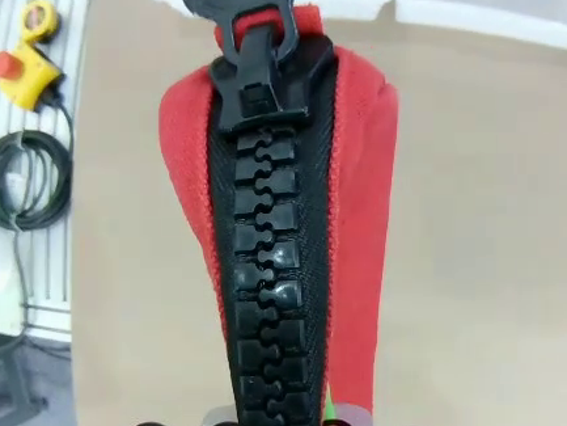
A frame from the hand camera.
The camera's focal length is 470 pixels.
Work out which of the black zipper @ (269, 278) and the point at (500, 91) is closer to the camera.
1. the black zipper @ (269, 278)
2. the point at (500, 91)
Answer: 1. the black zipper @ (269, 278)
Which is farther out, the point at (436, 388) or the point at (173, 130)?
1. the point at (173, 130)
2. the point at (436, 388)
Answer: 2. the point at (436, 388)
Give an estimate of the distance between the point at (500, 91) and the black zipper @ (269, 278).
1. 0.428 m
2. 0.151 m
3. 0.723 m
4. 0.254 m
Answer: 1. 0.428 m
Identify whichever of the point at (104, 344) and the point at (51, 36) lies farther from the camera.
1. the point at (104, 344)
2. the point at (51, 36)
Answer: 2. the point at (51, 36)
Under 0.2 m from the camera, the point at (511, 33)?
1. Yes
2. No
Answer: 2. No
